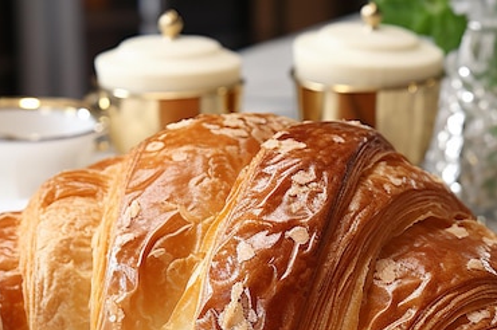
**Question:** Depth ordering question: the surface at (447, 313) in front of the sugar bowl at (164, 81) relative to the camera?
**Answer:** yes

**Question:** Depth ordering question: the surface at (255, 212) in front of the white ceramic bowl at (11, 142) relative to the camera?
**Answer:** yes

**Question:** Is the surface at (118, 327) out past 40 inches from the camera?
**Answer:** no

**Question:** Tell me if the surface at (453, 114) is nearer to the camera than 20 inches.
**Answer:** no

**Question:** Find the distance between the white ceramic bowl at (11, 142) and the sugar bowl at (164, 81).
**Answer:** 71 millimetres

